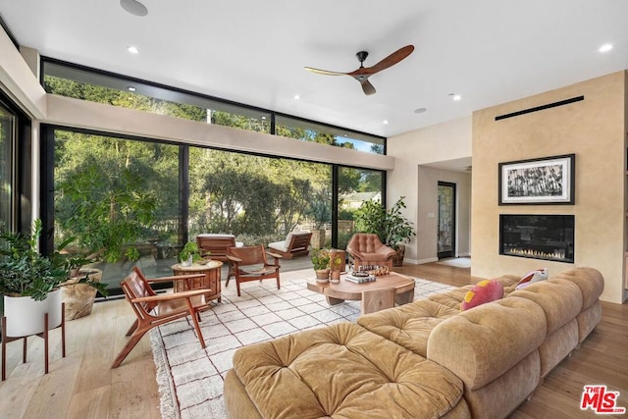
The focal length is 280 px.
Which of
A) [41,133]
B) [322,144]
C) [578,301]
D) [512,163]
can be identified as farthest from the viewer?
[322,144]

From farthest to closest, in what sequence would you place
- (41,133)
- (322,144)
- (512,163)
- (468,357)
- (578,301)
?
(322,144) → (512,163) → (41,133) → (578,301) → (468,357)

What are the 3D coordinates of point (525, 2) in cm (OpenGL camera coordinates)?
(191, 187, -250)

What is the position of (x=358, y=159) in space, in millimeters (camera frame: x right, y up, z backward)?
(1046, 1173, -6473)

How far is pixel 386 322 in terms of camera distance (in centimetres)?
193

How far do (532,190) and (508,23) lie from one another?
113 inches

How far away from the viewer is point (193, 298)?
2795 mm

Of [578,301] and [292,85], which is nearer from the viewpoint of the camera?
[578,301]

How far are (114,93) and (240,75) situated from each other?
1.85 meters

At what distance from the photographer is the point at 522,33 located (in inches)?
116

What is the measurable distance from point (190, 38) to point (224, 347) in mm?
3268

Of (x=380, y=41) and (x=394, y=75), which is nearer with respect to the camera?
(x=380, y=41)

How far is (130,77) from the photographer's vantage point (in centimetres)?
402

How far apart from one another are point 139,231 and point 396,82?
4.08 m

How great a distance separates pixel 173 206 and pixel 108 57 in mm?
2097

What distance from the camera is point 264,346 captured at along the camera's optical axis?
1571 mm

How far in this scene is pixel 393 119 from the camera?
229 inches

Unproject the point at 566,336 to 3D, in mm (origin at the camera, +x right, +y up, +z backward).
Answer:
(1873, -938, -2047)

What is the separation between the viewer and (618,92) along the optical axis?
3.72 meters

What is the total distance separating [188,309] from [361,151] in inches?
206

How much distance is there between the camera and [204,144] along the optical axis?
4.58 meters

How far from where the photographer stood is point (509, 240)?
4836 millimetres
